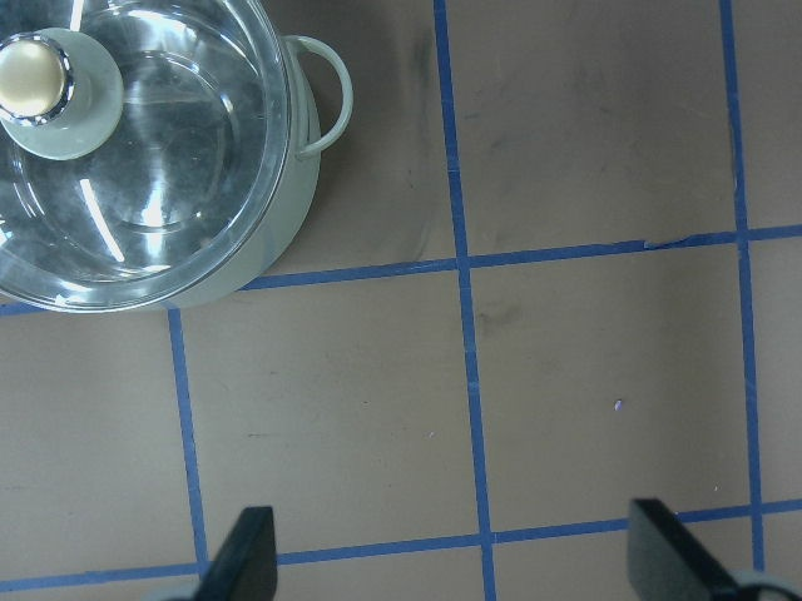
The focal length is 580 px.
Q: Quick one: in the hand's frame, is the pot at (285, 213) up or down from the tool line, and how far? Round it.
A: up 10 cm
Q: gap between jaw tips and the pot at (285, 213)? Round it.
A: 27 cm
